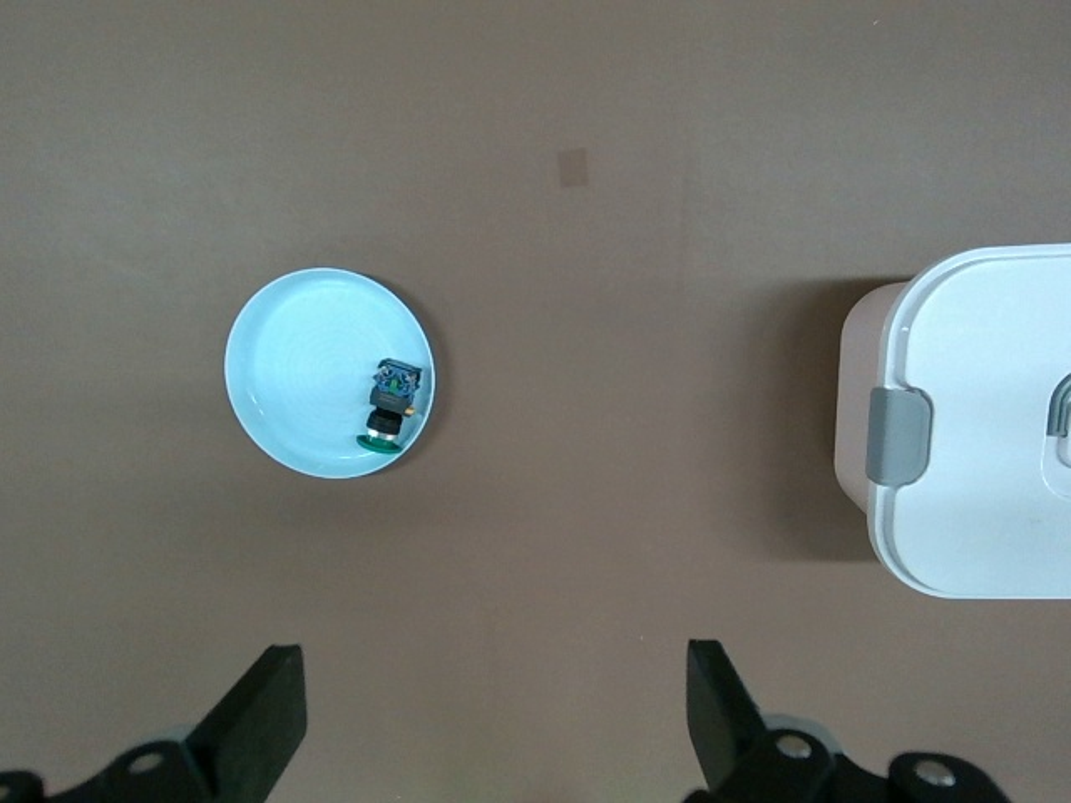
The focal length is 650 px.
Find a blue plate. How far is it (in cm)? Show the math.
Position in the image: (293, 358)
Edges: (225, 373), (434, 373)
Size in pixels = 434 - 225 = 209 px
Actual size ≈ 18.4 cm
Depth = focal length * actual size / size in pixels = 650 * 18.4 / 209 = 57.2 cm
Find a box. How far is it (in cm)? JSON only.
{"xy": [988, 335], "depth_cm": 40.4}
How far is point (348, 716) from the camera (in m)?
0.645
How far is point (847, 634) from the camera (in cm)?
61.2
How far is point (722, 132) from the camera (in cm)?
53.4
